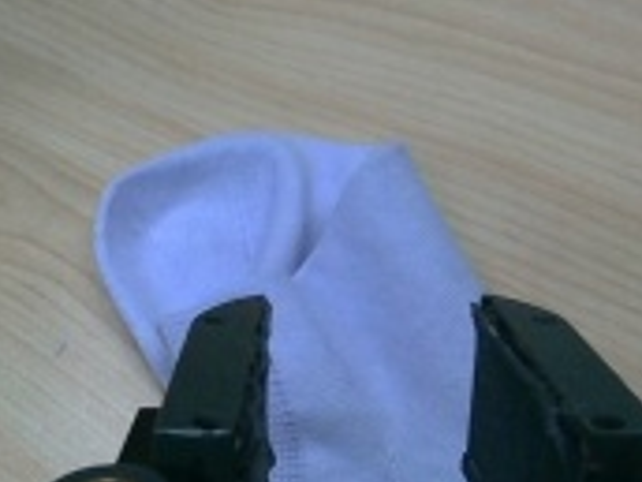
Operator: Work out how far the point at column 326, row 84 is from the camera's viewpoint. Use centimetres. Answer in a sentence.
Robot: From the lens, the point at column 326, row 84 is about 22.7cm away.
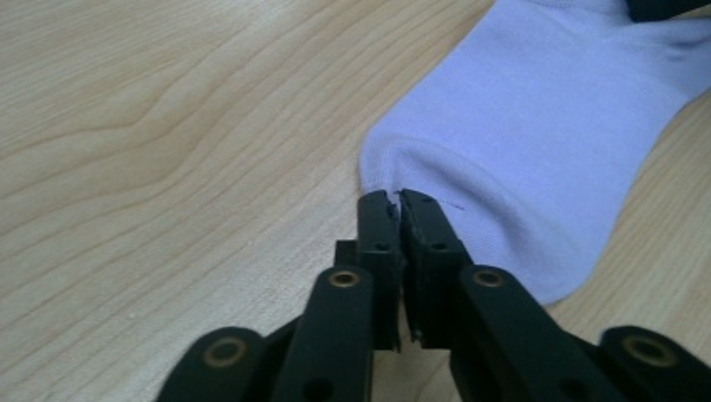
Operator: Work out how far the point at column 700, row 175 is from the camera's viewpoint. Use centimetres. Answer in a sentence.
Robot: From the lens, the point at column 700, row 175 is about 13.4cm away.
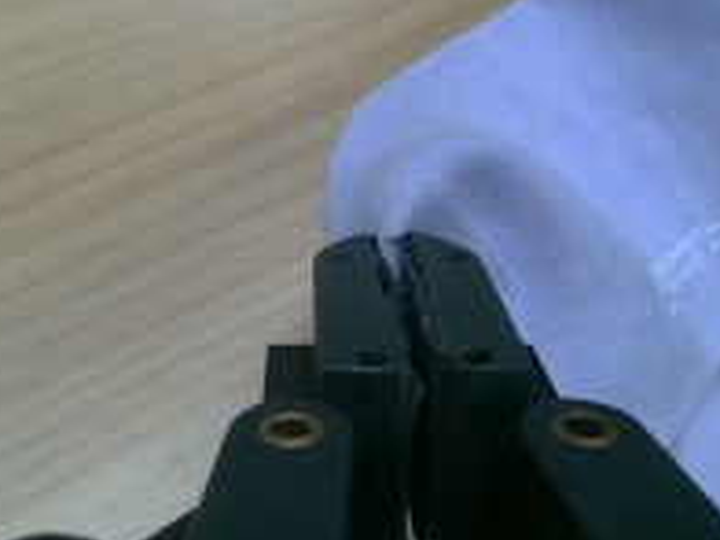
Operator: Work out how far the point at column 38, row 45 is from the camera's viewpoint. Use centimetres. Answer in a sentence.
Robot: From the lens, the point at column 38, row 45 is about 20.8cm away.
